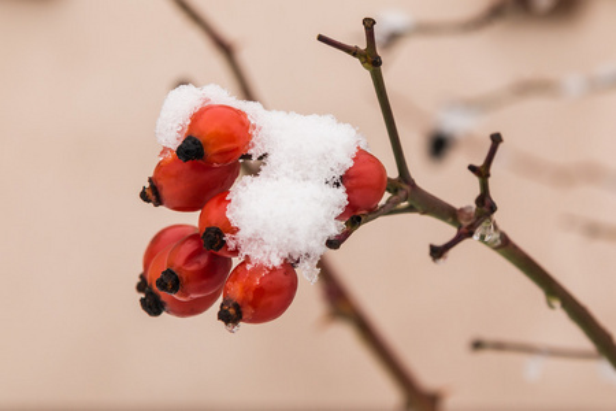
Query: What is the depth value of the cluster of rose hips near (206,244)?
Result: 12.6 centimetres, roughly.
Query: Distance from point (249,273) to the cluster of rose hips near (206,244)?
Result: The distance is about 0.7 centimetres.
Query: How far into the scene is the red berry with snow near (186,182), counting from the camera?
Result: About 13.5 centimetres.
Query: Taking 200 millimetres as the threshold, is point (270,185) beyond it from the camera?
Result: No
